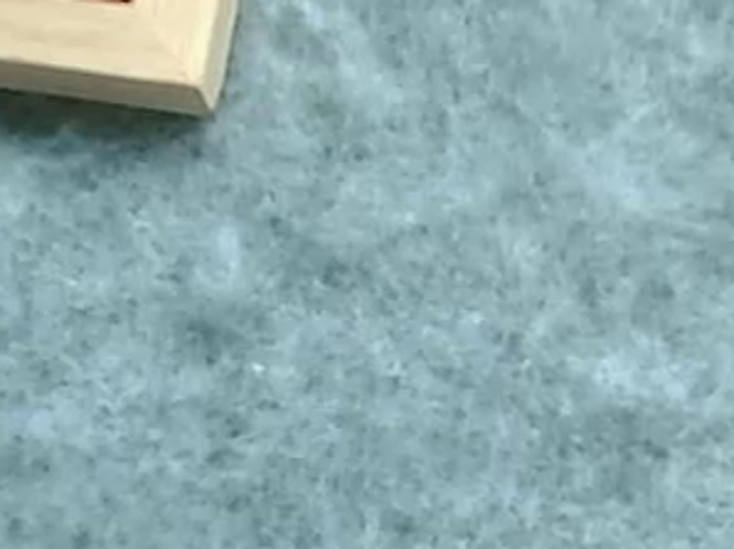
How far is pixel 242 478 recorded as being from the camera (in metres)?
0.14

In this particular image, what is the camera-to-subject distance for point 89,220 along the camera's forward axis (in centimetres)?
14.6

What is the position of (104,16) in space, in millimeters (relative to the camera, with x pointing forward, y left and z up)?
(144, 32, 31)

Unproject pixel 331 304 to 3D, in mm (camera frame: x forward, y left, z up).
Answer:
(141, 4, -4)

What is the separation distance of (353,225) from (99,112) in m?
0.04

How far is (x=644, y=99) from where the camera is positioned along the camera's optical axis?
0.14m

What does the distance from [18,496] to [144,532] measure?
0.052 feet

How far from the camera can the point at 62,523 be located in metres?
0.14

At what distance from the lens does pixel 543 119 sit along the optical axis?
14.6 centimetres

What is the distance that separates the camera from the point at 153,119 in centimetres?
14.9

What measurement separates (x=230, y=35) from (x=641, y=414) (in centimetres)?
7.2

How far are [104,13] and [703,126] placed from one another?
0.08 m

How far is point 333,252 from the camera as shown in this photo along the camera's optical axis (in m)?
0.14

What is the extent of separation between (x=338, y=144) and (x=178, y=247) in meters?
0.02

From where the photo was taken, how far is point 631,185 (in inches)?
5.61

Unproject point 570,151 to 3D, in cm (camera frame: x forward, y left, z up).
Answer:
(14.4, -2.6, 1.6)

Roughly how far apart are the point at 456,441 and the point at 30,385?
0.05 metres

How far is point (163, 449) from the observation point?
138mm
